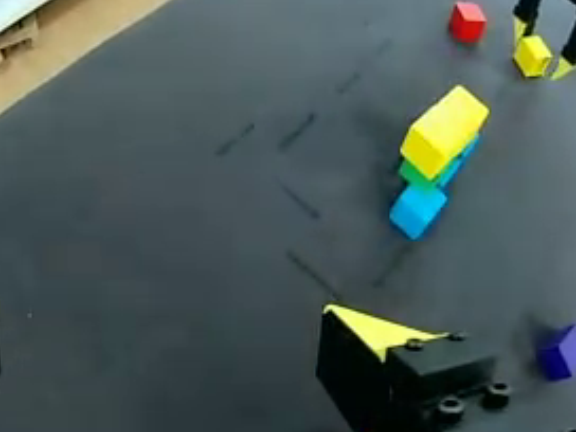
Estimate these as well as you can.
Depth to the spot at <149, 193>, please. (in meters) No need to be exact. Tell me briefly.
The camera sees the spot at <149, 193> at a depth of 0.34 meters.
How far is the spot at <92, 348> to the spot at <49, 189>? (in meters) No need to be exact. Tell me briefly.
Straight-line distance, the spot at <92, 348> to the spot at <49, 189>: 0.14 meters.
In three-dimensional space, how far apart are the spot at <483, 155> and the spot at <206, 37>? (in meters) No need to be exact. Tell me briefly.
Measured point to point, the spot at <483, 155> and the spot at <206, 37> are 0.29 meters apart.
please estimate depth for the spot at <206, 37>
(in meters) No need to be exact. Tell me briefly.
The camera sees the spot at <206, 37> at a depth of 0.41 meters.
camera distance: the spot at <483, 155> less than the spot at <49, 189>?
no
